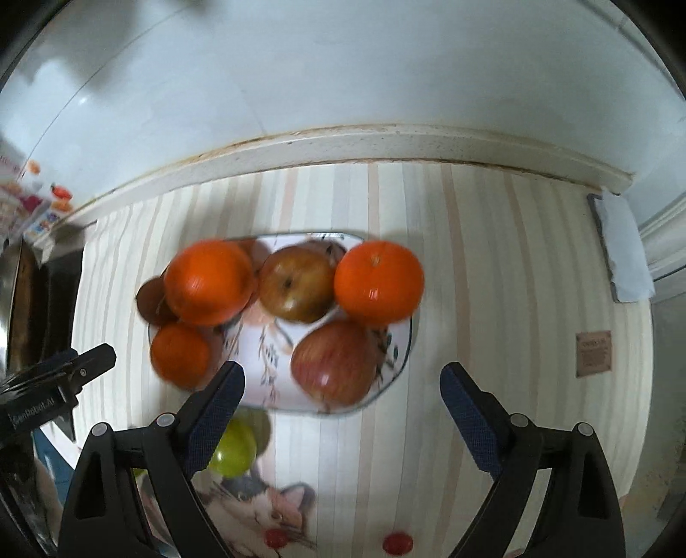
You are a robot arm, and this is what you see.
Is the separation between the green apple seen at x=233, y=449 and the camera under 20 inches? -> Yep.
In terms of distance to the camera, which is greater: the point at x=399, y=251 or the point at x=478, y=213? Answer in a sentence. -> The point at x=478, y=213 is the farther one.
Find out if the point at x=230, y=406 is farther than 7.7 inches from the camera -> Nope.
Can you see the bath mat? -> Nope.
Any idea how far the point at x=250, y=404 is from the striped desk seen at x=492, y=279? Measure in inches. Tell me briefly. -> Roughly 9.8 inches.
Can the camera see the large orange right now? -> Yep.
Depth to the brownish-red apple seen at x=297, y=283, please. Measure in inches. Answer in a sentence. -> The depth is 7.3 inches.
